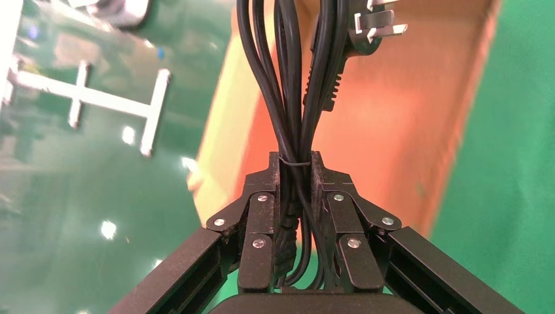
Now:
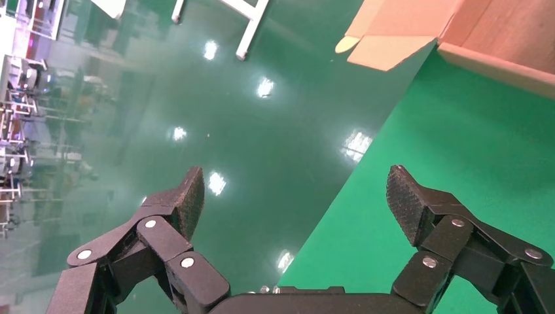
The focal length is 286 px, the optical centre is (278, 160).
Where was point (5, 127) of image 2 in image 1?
out of view
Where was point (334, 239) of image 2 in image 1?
out of view
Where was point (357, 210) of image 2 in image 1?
out of view
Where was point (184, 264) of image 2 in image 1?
on the gripper
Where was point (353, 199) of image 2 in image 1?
out of view
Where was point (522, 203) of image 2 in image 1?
out of view
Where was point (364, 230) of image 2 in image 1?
out of view
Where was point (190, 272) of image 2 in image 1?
on the gripper
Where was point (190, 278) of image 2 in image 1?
on the gripper
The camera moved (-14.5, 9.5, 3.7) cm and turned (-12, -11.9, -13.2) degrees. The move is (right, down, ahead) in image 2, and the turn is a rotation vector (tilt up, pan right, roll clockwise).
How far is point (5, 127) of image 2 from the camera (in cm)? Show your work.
Match in image 1: out of view, so can't triangulate
Depth ~ 244.0 cm
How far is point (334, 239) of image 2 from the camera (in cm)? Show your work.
Match in image 1: out of view, so can't triangulate
Depth ~ 38.4 cm
